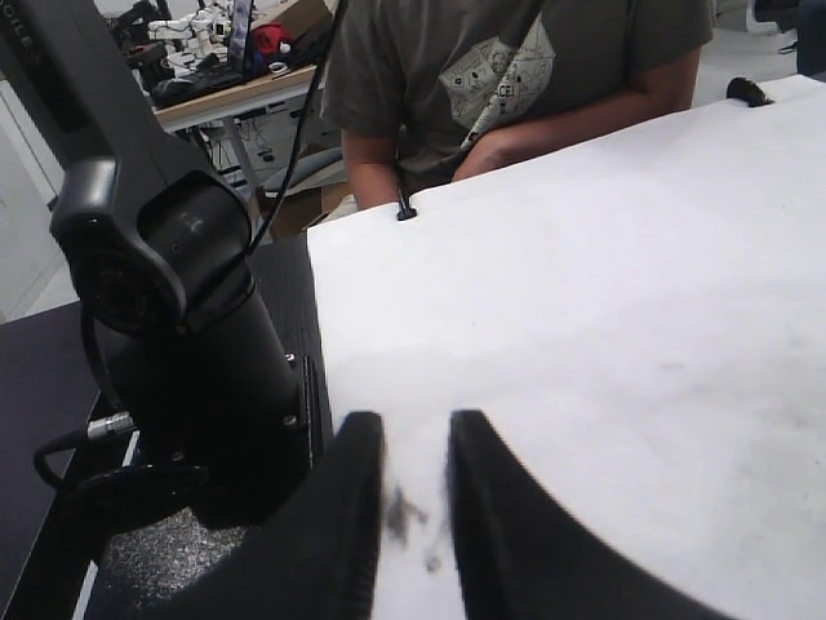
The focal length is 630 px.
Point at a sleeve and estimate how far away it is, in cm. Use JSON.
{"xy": [669, 29], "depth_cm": 69.7}
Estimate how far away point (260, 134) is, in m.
3.730
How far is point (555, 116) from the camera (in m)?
0.754
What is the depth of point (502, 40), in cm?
71.1
